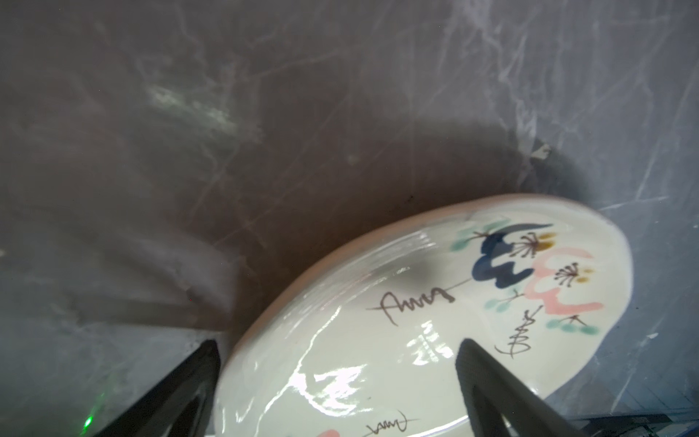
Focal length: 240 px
Query: Taking depth into account, what's the distance between the point at <459, 272> and the point at <118, 239>? Tell me briefly.
Result: 0.121 m or so.
Query: Taking depth into account, what's the distance between the point at <226, 349> and the point at <588, 384>? Tell me briefly.
Result: 0.331 m or so.
Query: Taking depth into account, what's the distance between the point at <528, 274> and the point at <107, 153>? Tell me briefly.
Result: 0.156 m or so.
Query: depth of the point at <118, 239>
Tell me briefly.
Result: About 0.077 m.
Query: The point at <588, 384> vs the point at <304, 146>: is the first one farther from the camera? Reply YES or NO.
Result: YES
Query: Of the two, the point at <459, 272> and the point at <107, 153>, which one is farther back? Tell me briefly.
Result: The point at <459, 272> is farther.
Query: How far into the scene is the point at <226, 349>, counting from the camera? Tell me briefly.
Result: It's roughly 0.110 m from the lens.
Query: camera to the point at <528, 274> distance pls
Tell me briefly.
Result: Around 0.107 m.
